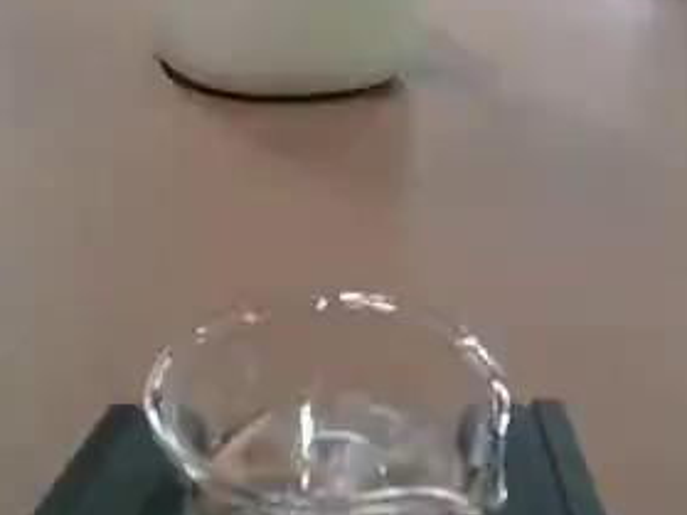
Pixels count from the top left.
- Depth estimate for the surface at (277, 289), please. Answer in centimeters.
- 27.7 centimeters or so.
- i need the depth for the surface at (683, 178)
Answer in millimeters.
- About 367 millimeters from the camera.
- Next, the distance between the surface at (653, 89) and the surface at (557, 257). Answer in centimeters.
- Close to 20.4 centimeters.
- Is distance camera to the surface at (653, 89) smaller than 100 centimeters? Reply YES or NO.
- YES
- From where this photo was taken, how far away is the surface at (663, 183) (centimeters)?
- That's 36.3 centimeters.
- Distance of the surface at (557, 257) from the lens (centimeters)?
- 30.4 centimeters.
